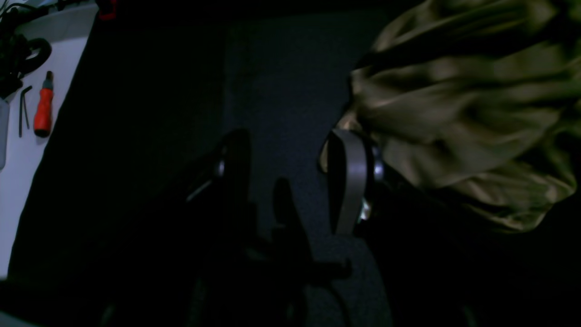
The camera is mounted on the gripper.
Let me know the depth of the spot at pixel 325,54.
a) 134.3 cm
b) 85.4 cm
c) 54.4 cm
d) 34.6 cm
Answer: d
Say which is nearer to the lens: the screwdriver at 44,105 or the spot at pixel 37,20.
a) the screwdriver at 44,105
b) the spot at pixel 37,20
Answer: a
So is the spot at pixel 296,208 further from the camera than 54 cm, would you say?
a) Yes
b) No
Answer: b
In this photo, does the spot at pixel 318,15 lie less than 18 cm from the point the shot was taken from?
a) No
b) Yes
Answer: a
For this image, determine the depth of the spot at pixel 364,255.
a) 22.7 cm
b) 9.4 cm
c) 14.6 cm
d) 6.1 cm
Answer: a
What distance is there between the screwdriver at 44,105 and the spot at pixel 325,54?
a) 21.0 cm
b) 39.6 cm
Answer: b
